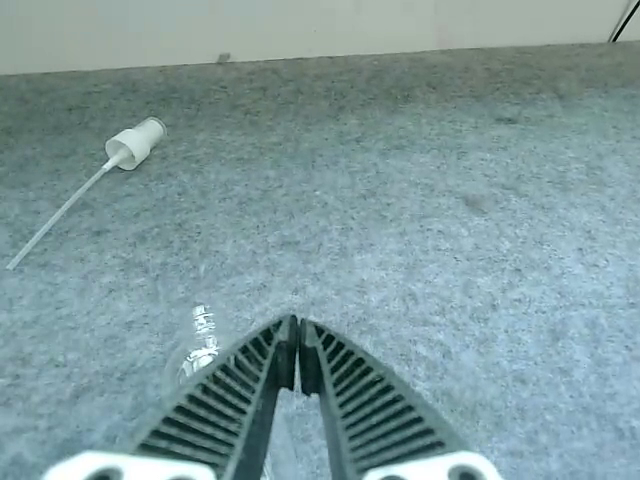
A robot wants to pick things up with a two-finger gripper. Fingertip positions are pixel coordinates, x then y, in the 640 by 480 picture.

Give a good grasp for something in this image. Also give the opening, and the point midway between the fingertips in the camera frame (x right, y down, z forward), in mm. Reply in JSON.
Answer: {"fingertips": [[97, 157], [173, 147]], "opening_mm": 49, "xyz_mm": [-133, -60, 308]}

